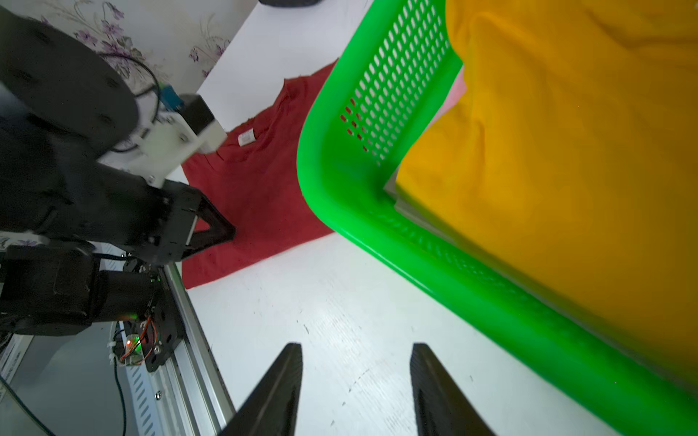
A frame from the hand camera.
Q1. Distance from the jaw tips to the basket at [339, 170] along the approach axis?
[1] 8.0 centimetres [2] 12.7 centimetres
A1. [2] 12.7 centimetres

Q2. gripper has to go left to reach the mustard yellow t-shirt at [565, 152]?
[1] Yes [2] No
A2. [2] No

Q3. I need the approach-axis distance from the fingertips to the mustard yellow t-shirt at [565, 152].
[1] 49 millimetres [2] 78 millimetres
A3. [2] 78 millimetres

